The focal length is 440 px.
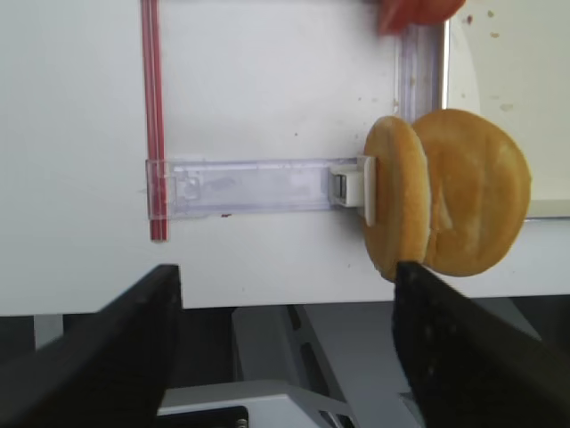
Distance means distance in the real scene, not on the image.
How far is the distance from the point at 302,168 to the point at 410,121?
81mm

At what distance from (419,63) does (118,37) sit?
19.6 centimetres

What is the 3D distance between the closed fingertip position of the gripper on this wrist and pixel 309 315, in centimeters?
58.3

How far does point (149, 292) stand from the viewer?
0.319ft

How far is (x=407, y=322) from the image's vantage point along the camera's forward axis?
0.354ft

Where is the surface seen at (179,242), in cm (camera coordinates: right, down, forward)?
(-7.2, 3.3, 29.5)

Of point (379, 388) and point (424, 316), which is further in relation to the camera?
point (379, 388)

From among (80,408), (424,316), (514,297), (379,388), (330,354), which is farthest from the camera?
(330,354)

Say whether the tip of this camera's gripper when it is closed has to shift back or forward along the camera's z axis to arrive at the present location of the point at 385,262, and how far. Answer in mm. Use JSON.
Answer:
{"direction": "forward", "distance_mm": 114}

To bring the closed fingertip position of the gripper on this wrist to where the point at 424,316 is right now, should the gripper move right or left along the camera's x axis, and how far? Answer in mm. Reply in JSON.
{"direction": "right", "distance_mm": 30}

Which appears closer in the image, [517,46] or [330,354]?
[517,46]

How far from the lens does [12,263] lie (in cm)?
28.5

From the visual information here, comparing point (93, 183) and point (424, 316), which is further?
point (93, 183)

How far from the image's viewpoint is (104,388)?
7.2 cm

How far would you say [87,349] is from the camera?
0.244ft

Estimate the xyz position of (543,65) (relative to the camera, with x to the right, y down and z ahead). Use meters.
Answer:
(0.178, -0.088, 0.304)

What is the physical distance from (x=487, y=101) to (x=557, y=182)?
80 millimetres

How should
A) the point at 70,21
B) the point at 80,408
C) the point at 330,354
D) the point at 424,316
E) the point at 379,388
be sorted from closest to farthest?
1. the point at 80,408
2. the point at 424,316
3. the point at 70,21
4. the point at 379,388
5. the point at 330,354

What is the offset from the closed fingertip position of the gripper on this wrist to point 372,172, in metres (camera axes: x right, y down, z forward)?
(0.049, -0.040, 0.129)

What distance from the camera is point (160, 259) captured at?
11.62 inches

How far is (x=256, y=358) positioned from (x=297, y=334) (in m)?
0.111

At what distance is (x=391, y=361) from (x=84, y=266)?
436 mm

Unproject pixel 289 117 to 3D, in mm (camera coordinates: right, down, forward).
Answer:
(2, -51, 293)

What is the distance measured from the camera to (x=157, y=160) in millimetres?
286

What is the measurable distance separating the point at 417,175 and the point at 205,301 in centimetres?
17.3

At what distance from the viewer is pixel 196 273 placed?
29.9 centimetres

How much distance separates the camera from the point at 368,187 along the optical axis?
0.250m
